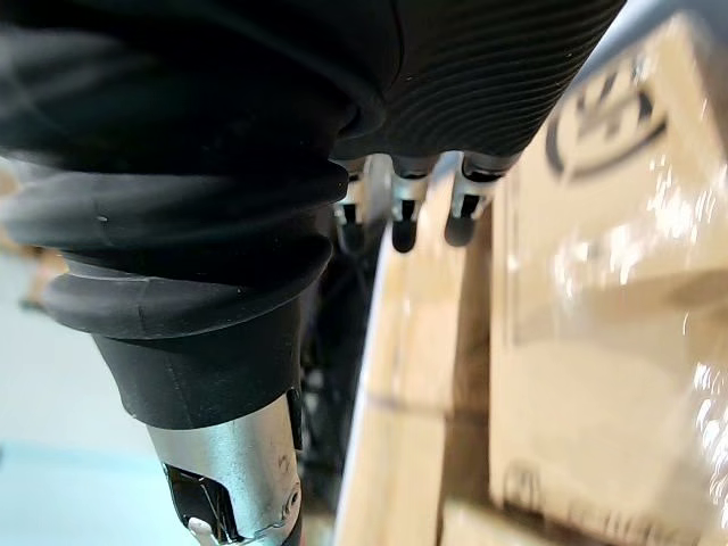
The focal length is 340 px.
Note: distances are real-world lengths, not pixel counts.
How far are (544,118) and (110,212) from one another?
8.8 cm

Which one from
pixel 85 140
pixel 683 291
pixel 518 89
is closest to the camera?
pixel 85 140

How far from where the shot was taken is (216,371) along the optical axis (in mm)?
68

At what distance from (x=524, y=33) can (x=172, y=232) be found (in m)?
0.063

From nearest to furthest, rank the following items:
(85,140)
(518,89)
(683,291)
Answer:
1. (85,140)
2. (518,89)
3. (683,291)

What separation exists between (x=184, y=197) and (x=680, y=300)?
6.79 inches

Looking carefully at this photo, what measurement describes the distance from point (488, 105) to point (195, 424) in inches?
3.60

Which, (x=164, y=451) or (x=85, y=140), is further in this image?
(x=164, y=451)

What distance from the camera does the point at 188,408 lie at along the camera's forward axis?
0.071m

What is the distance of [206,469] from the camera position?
3.16 inches

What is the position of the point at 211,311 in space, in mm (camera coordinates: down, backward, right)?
(4, -56, -24)

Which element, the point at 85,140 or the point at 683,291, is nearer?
the point at 85,140

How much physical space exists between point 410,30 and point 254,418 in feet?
0.261

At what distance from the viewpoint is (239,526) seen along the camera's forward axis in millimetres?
91

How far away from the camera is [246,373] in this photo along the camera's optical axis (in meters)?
0.072

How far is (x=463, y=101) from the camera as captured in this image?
0.223ft

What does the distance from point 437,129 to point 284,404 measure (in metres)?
0.074

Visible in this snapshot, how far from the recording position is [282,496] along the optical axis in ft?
0.322

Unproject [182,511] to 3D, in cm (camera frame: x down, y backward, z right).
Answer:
(6.2, -9.4, -4.8)

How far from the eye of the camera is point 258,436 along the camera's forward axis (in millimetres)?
82

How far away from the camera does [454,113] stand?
0.071 metres

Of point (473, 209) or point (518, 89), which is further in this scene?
point (473, 209)

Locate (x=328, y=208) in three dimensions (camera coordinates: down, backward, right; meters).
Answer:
(-0.018, -0.078, -0.006)
